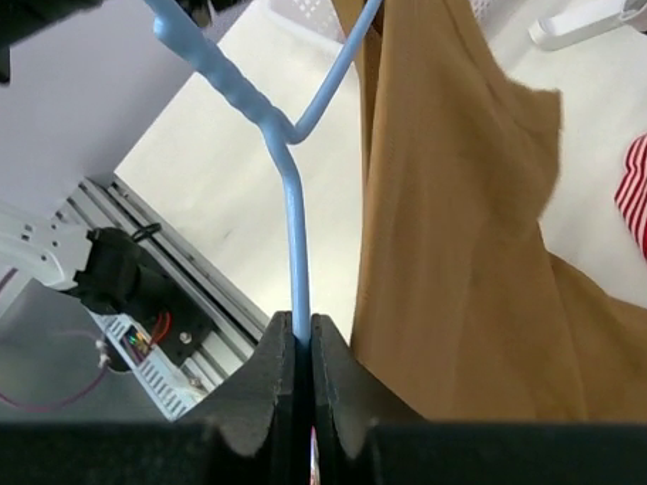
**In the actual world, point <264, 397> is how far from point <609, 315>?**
42.1cm.

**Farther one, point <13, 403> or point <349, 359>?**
Point <13, 403>.

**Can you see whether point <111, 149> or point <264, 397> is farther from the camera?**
Point <111, 149>.

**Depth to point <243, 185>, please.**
73.3cm.

